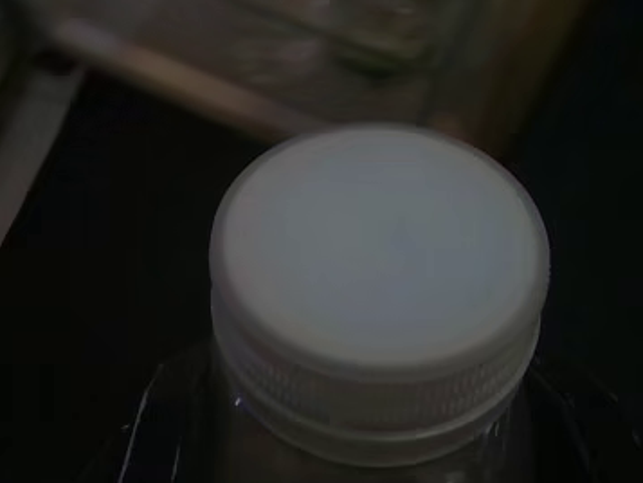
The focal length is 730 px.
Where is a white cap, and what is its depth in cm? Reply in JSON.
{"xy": [379, 256], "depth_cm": 7.3}
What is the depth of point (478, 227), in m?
0.076
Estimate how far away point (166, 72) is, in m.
0.406
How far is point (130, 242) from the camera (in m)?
0.427
